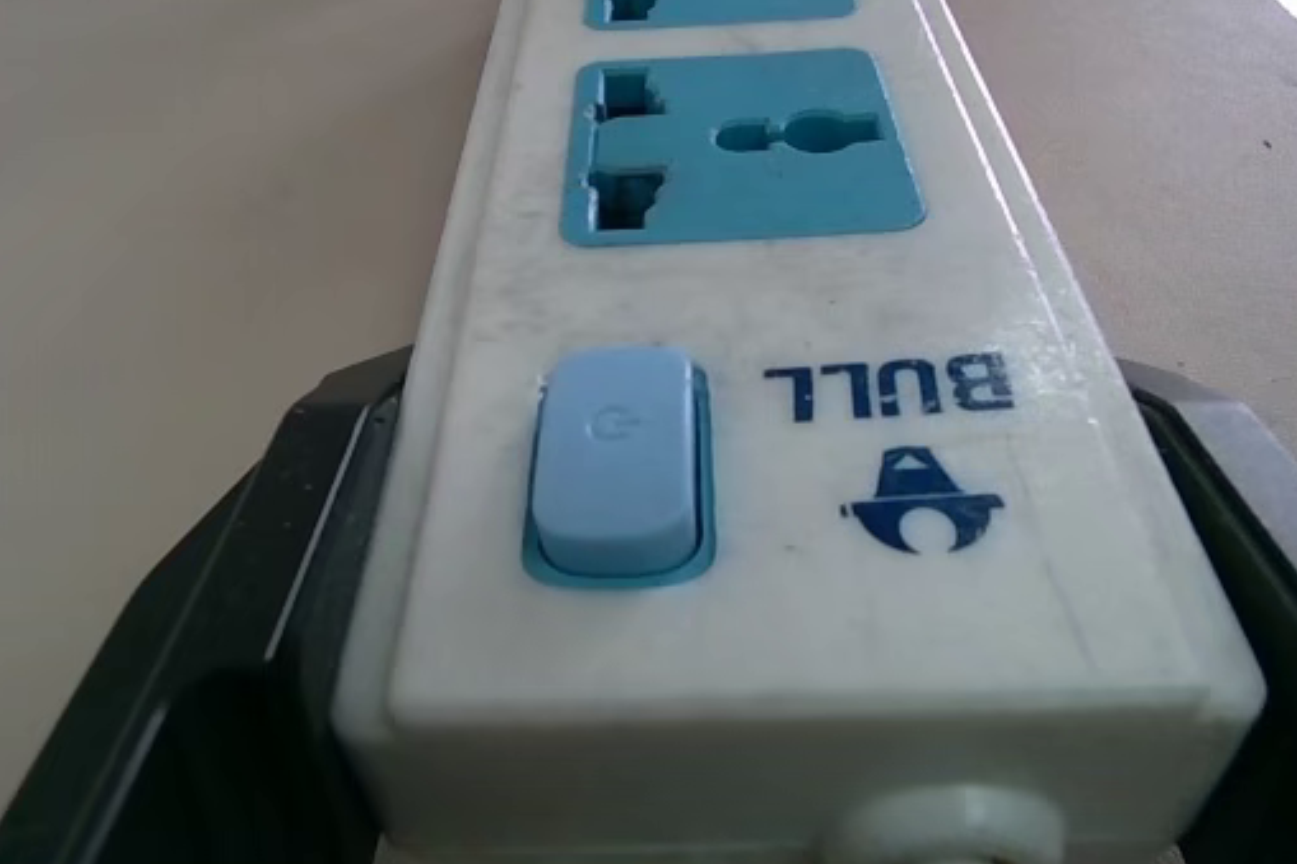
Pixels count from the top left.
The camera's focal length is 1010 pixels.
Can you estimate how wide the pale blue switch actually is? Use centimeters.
1.0 cm
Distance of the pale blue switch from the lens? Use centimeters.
6.3 cm
